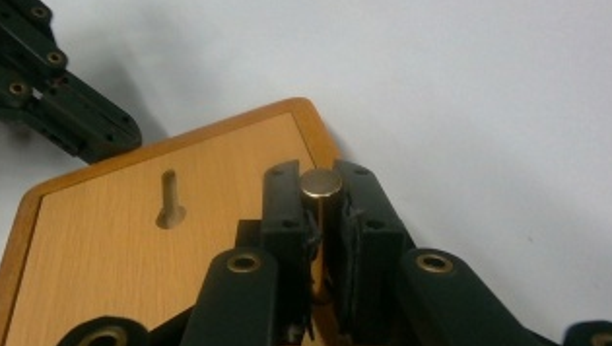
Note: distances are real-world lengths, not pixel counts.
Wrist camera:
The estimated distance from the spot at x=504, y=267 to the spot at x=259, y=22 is 0.179 meters.
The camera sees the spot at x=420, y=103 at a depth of 0.184 meters.
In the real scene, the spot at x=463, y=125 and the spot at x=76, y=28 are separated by 0.248 meters, point to point.
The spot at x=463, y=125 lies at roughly 0.173 meters from the camera.
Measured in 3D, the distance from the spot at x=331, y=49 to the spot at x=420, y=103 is 0.058 meters.
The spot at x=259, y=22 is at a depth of 0.241 meters.
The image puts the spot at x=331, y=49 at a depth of 0.216 meters.
